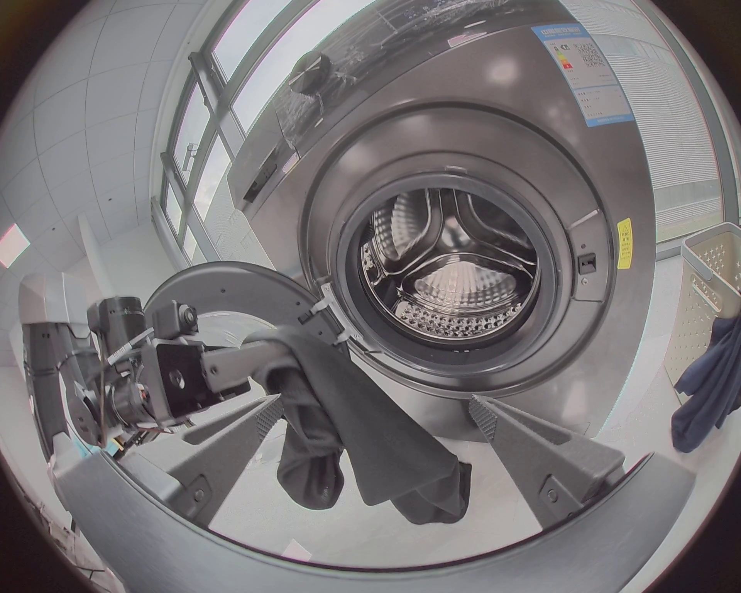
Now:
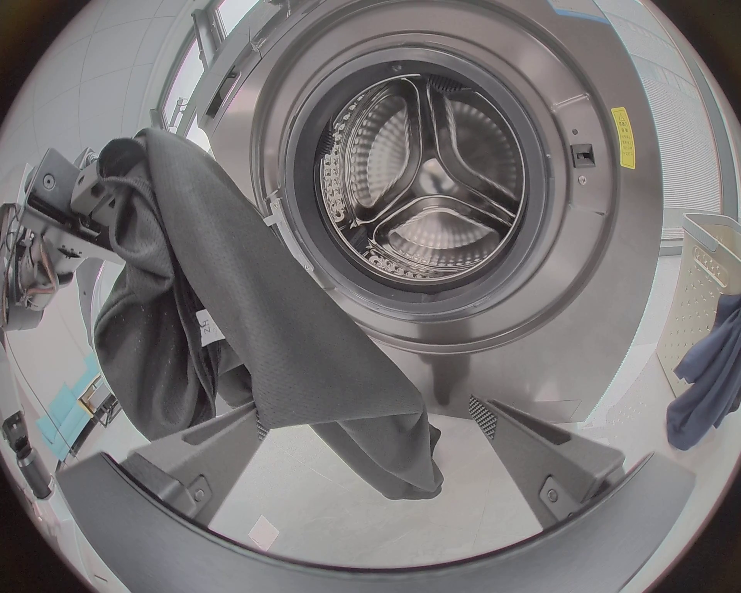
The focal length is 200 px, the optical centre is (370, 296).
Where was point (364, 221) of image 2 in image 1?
[392, 272]
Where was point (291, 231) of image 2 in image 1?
[343, 311]
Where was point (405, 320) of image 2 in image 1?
[440, 375]
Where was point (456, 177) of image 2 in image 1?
[474, 235]
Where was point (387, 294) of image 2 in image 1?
[426, 355]
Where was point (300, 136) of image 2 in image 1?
[349, 238]
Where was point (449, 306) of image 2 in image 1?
[478, 367]
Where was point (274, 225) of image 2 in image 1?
[328, 306]
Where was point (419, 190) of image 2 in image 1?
[441, 245]
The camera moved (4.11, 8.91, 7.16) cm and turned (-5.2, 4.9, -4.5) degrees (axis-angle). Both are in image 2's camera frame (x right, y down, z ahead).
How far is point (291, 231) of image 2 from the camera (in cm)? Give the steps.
Same point in image 1: (343, 311)
Lens distortion: small
With the camera's turn undone = (343, 311) rotated by (5.2, -4.9, 4.5) degrees = (325, 290)
Parallax in y = 290 - 231 = 59 px
Pixels from centre = 290 - 296 = -6 px
Depth = (focal length * move down - pixels from centre * move ahead) / parallax = (200 * 8.91 - (-6) * 7.16) / 59 = (1782 - (-42.96)) / 59 = 1824.96 / 59 = 30.9 cm
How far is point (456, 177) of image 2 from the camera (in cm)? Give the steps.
Same point in image 1: (474, 235)
Lens distortion: too large to triangulate
Estimated depth ~ 38.4 cm
